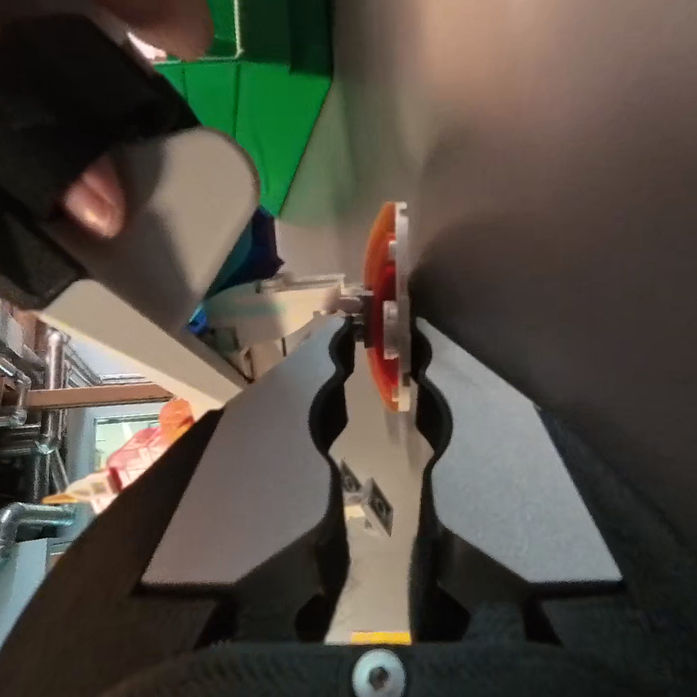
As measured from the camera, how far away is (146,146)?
0.112 meters

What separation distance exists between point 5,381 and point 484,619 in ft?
18.882

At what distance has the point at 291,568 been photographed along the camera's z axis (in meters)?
0.067

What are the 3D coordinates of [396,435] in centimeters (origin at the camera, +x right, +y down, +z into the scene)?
(2.1, 3.7, 19.0)

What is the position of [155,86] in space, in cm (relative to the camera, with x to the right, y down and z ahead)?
(-4.0, -5.5, 10.5)

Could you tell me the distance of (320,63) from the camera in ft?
0.841

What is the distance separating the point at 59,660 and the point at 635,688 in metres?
0.067

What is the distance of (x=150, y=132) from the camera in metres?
0.112

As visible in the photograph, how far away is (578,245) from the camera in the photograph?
3.49 inches

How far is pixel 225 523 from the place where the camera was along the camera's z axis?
72 mm

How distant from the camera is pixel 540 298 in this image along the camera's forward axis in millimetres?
100

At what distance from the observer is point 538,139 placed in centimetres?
10.0

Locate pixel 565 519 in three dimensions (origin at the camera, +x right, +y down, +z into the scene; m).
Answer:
(0.035, 0.027, 0.069)

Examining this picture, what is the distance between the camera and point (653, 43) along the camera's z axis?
73mm
